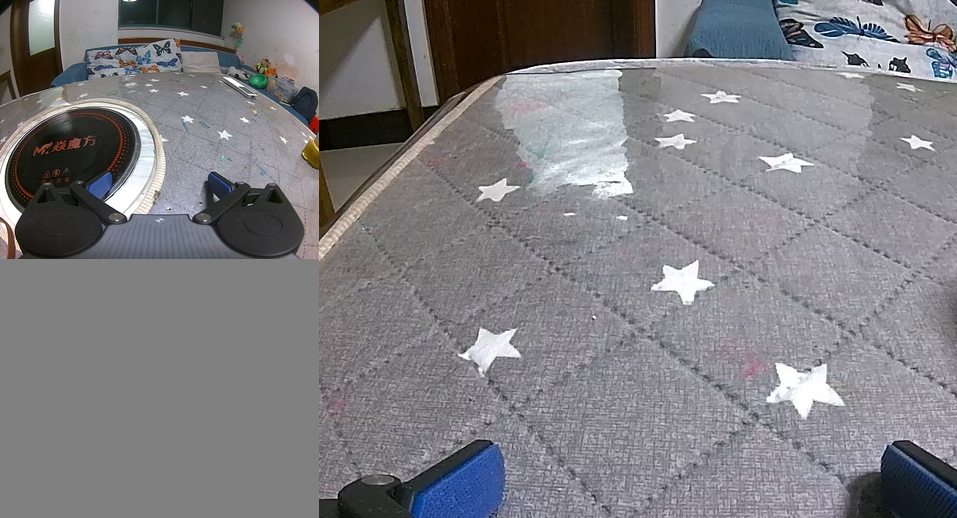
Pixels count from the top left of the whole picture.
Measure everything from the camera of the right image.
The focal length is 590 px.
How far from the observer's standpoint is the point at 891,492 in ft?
0.41

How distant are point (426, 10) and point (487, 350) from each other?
2.15m

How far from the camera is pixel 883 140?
1.100 feet

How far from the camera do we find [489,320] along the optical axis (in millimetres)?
210

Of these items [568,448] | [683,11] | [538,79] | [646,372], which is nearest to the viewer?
[568,448]

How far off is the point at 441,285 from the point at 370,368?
51mm

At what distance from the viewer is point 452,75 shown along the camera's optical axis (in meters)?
2.10

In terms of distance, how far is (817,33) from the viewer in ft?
5.02

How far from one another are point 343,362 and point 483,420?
0.07m

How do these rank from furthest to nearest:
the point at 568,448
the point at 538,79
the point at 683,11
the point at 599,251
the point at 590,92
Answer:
the point at 683,11, the point at 538,79, the point at 590,92, the point at 599,251, the point at 568,448

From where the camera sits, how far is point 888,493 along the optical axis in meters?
0.13

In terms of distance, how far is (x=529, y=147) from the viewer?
1.141 ft

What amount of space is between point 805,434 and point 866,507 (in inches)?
1.14

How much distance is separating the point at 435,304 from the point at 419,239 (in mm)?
58

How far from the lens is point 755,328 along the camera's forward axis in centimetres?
19.6

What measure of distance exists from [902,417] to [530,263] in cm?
15.5

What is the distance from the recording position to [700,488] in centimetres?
14.4

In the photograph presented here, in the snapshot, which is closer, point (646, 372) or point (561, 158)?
point (646, 372)

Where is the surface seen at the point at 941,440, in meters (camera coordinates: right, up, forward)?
(0.088, -0.052, 0.148)

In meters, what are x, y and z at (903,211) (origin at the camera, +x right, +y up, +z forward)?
(0.126, 0.024, 0.258)

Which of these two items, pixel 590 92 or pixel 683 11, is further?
pixel 683 11

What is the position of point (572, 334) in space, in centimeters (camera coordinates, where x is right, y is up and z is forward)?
(-2.3, -2.6, 20.0)
